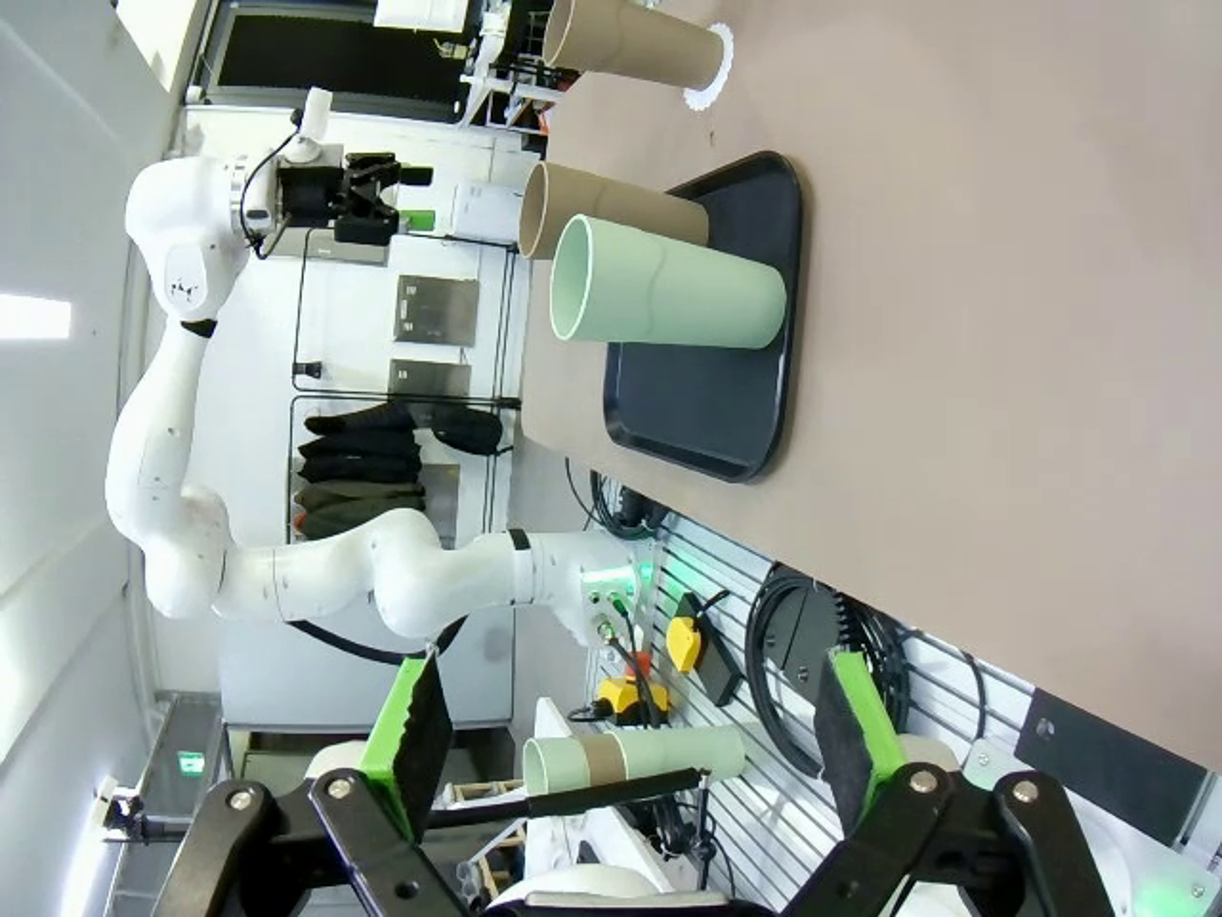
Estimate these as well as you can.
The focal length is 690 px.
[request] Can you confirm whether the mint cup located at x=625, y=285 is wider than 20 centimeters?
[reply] no
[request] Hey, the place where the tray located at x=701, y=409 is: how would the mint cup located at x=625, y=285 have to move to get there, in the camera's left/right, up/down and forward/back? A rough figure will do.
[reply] right by 7 centimeters, down by 6 centimeters, forward by 18 centimeters
